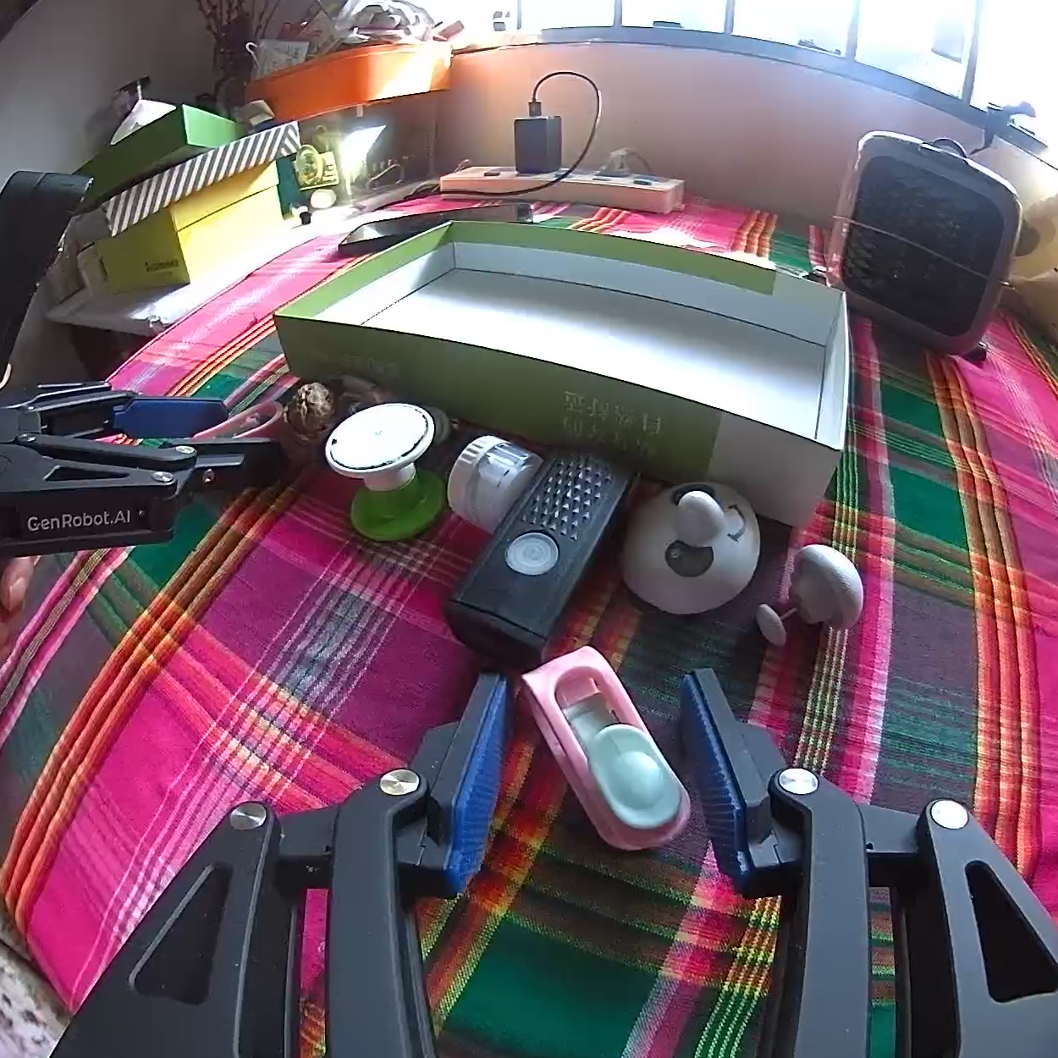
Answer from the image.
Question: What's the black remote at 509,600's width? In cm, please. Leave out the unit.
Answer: 2.5

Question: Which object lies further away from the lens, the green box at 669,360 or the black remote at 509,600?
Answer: green box

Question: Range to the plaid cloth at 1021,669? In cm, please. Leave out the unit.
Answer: 13.0

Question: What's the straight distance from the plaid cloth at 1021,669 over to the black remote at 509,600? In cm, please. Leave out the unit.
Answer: 16.9

